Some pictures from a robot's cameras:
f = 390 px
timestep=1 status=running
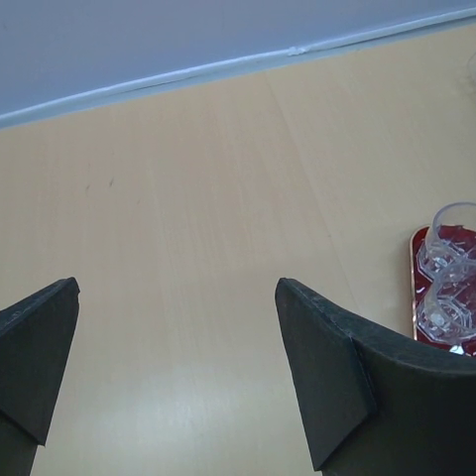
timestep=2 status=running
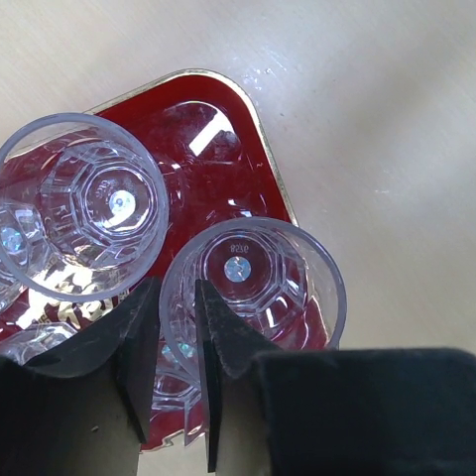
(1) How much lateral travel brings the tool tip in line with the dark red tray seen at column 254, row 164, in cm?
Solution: 3.6 centimetres right.
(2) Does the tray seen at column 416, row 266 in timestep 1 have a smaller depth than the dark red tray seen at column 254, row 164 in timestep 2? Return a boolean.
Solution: False
